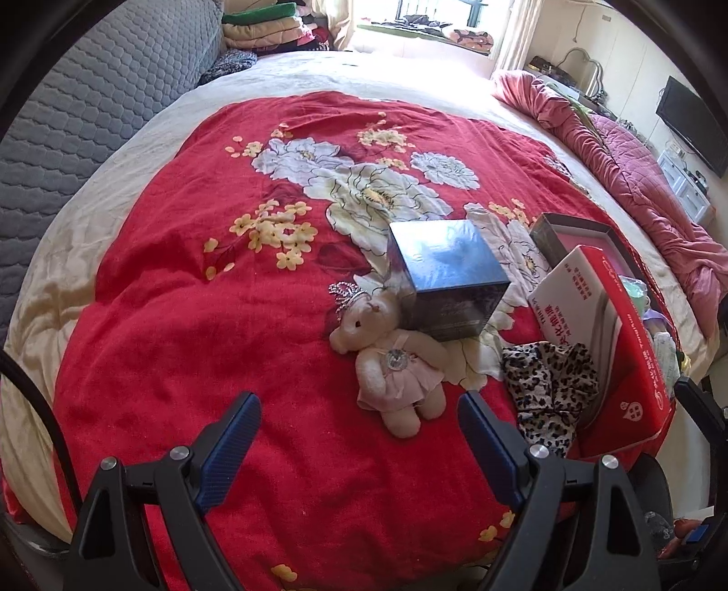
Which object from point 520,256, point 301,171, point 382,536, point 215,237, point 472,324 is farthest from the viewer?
point 301,171

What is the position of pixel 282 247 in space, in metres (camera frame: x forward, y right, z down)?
(0.251, -0.074, -0.067)

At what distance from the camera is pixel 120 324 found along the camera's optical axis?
18.6cm

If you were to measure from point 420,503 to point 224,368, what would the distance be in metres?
0.170

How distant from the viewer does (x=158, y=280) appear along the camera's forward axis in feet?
0.715

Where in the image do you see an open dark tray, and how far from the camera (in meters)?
(541,234), 0.299 meters

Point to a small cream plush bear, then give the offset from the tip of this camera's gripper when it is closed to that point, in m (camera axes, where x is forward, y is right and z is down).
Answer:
(391, 358), offset (0.058, 0.020, -0.007)

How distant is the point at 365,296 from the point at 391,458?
11.6 cm

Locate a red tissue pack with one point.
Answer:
[605, 345]

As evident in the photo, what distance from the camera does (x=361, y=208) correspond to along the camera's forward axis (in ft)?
0.958

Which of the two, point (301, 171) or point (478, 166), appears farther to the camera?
point (478, 166)

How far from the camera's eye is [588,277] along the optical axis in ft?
0.574

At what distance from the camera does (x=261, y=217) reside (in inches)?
10.35

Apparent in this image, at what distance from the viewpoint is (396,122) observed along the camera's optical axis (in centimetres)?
42.9

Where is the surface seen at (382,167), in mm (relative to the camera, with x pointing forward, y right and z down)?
(341, 28, -205)

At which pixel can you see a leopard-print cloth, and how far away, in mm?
(548,387), 188 mm

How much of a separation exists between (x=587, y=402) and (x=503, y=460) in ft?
0.580

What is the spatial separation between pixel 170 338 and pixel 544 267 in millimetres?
397

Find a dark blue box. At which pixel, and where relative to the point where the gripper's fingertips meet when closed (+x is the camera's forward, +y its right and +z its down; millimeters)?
(448, 282), offset (45, 57, -58)

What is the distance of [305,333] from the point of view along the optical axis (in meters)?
0.209

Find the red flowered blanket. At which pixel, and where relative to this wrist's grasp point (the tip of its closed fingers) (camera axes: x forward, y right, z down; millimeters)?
(191, 318), offset (64, -136, -34)

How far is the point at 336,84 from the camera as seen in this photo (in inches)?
23.02

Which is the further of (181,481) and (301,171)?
(301,171)
